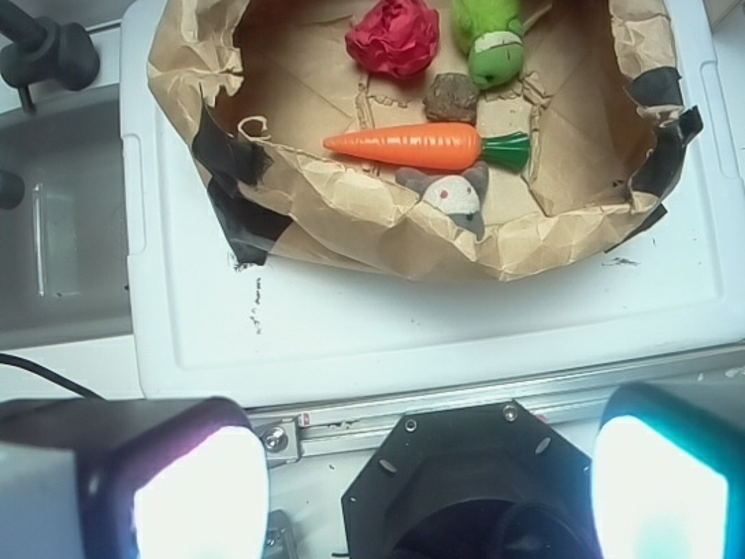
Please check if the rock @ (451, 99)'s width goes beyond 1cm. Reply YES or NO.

YES.

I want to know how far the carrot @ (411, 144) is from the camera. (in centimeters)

The carrot @ (411, 144) sits about 27.6cm away.

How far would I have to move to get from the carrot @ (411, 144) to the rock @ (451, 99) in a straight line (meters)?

About 0.038m apart.

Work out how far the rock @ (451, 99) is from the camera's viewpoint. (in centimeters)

27.9cm, roughly.

